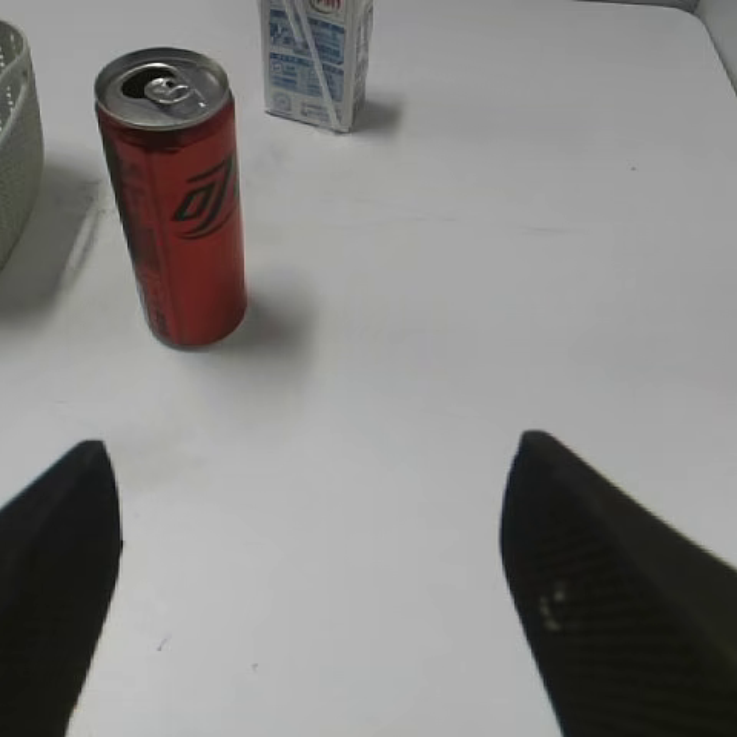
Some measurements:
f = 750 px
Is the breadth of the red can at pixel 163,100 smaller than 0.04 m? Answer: No
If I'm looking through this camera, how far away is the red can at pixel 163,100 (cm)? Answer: 28.7 cm
